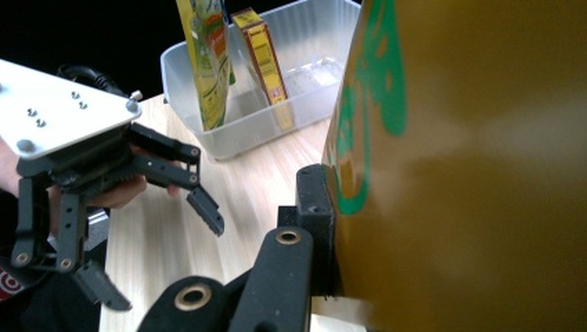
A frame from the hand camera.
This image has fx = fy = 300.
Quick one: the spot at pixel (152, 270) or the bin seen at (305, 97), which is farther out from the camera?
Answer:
Farther: the bin seen at (305, 97)
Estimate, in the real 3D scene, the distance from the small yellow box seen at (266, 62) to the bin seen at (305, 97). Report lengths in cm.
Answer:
5.4cm
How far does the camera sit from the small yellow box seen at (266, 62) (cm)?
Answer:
The camera is 29.6cm from the small yellow box seen at (266, 62).
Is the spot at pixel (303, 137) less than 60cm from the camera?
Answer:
Yes.
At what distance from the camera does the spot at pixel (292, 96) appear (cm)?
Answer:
I'd say 40.9cm.
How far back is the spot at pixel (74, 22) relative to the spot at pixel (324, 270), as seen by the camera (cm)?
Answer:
By about 71.3cm.
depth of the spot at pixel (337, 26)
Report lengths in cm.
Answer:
40.8cm or so.
